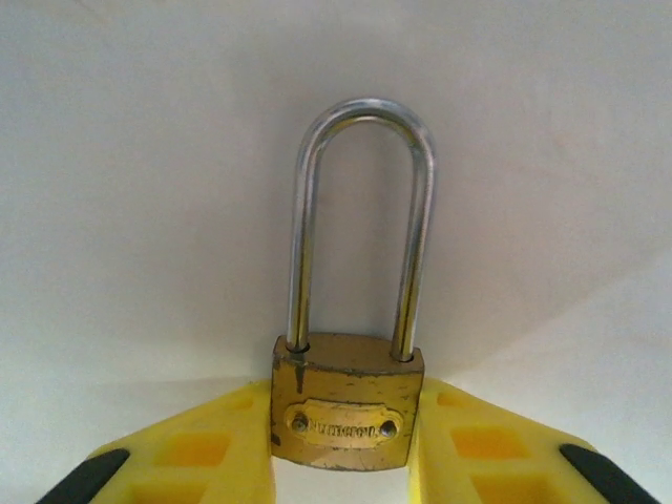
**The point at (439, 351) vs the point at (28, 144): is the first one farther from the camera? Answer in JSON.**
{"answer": true}

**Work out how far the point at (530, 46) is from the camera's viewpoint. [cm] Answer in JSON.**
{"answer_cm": 7.1}

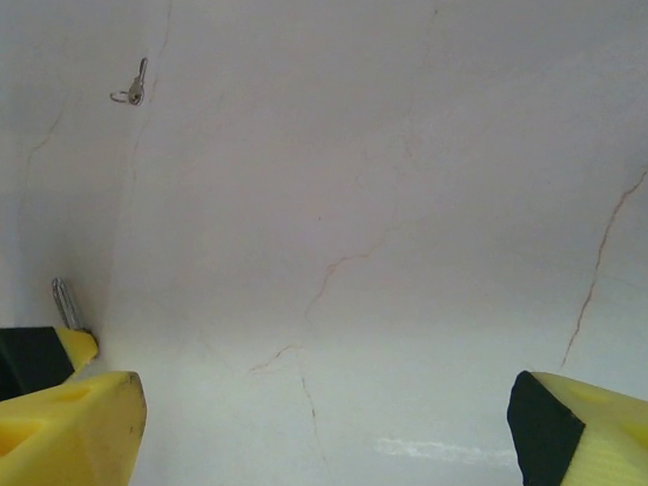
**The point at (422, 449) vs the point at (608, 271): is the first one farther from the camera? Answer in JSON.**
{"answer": true}

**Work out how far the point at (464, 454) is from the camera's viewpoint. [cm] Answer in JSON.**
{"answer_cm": 19.0}

